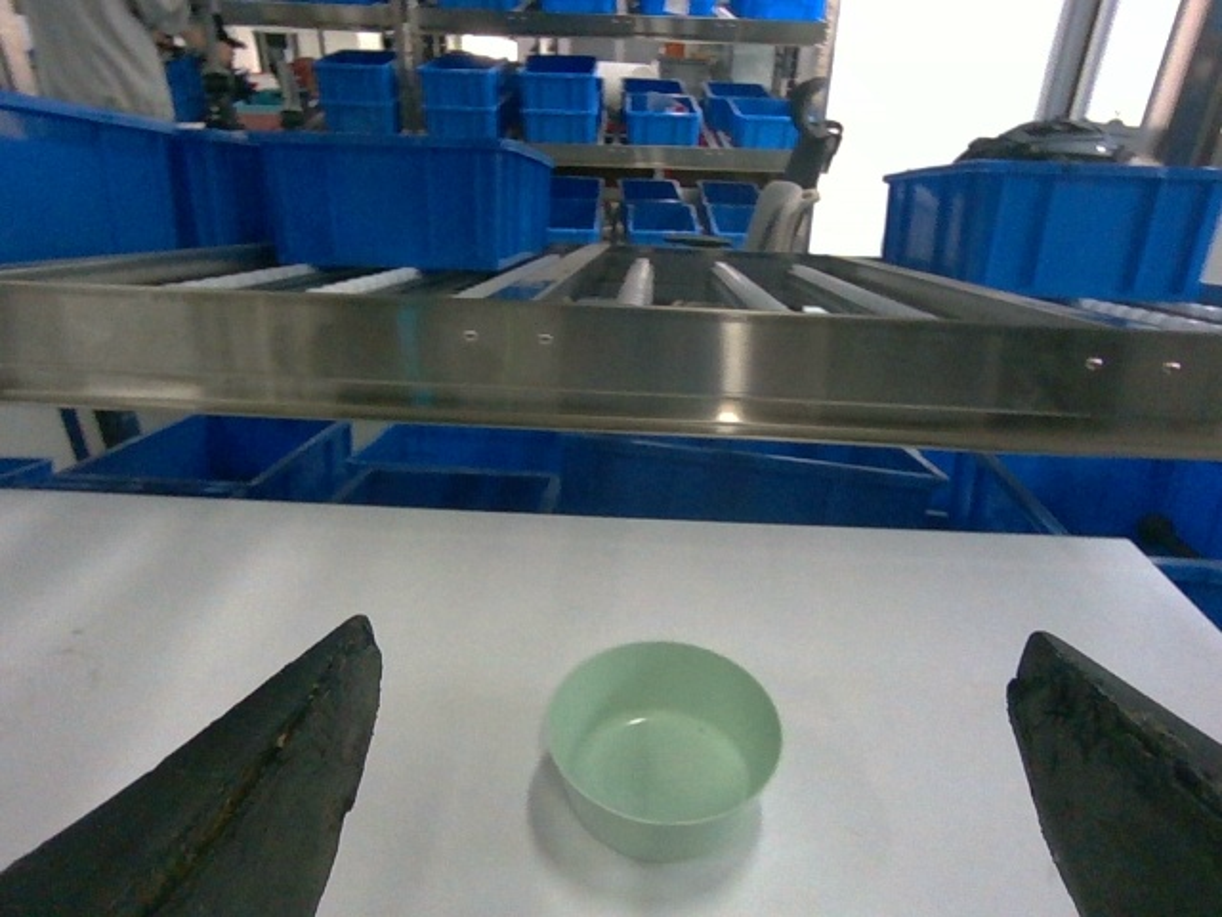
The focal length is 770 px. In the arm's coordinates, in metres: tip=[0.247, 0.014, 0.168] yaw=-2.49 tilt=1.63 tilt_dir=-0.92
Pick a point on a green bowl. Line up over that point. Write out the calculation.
Green bowl: at (663, 749)
Where the gripper would land: below the picture
Offset right in the picture ≈ 0.015 m
Offset up in the picture ≈ 0.230 m
Picture right, in the arm's axes = (cos(yaw), sin(yaw)) = (cos(-2.49), sin(-2.49)) = (-0.795, -0.606)
Picture up, in the arm's axes = (-sin(yaw), cos(yaw)) = (0.606, -0.795)
Move = offset right × picture right + offset up × picture up = 0.015 × (-0.795, -0.606) + 0.230 × (0.606, -0.795) = (0.127, -0.192) m
New position = tip + move = (0.247, 0.014) + (0.127, -0.192) = (0.374, -0.178) m
Length of the move = √(0.127² + (-0.192)²) = 0.230 m
Already lined up (within 0.02 m)? 0.230 ≥ 0.02, so no
